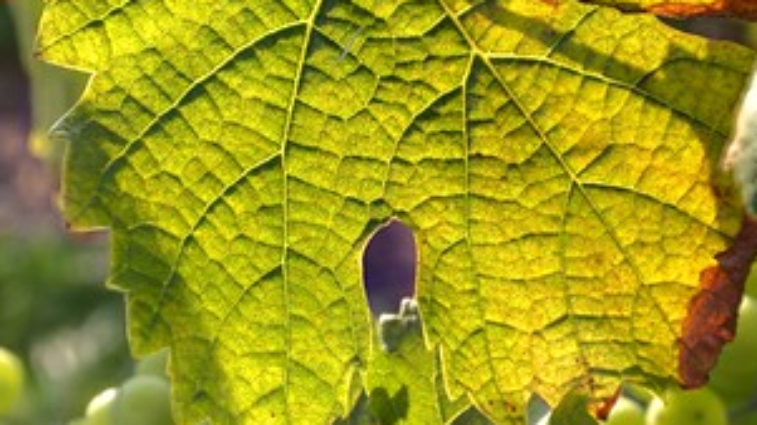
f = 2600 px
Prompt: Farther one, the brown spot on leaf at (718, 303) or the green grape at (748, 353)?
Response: green grape

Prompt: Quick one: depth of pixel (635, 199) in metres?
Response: 0.333

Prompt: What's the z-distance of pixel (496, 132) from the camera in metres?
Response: 0.337

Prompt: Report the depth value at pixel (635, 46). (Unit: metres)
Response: 0.334

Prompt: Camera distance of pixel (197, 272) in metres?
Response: 0.344

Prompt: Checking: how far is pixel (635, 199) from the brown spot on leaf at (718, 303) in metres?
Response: 0.017

